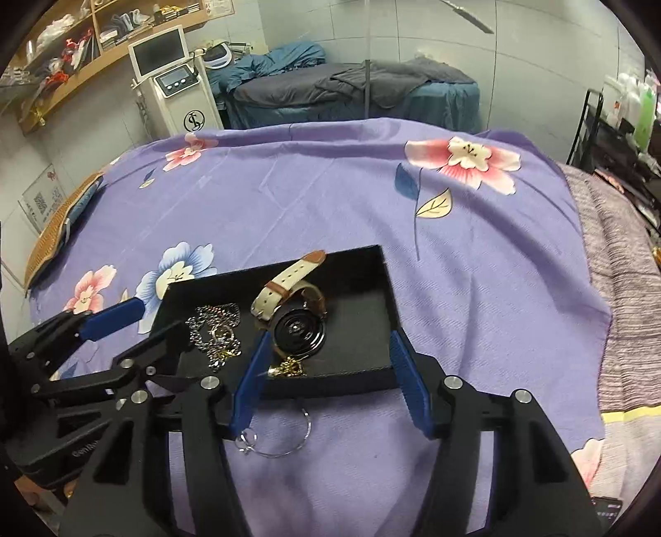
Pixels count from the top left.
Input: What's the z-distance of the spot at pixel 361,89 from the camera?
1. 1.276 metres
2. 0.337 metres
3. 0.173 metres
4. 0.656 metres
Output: 4. 0.656 metres
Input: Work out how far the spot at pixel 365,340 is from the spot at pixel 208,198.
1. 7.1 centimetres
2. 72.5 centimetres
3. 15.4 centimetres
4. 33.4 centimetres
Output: 4. 33.4 centimetres
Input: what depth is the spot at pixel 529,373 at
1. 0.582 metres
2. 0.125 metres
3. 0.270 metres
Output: 2. 0.125 metres
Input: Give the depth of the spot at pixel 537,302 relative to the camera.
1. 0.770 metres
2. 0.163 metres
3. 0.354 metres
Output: 2. 0.163 metres
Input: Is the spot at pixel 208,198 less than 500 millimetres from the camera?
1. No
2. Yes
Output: 2. Yes
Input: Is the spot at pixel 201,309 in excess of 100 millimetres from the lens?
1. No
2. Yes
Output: 2. Yes
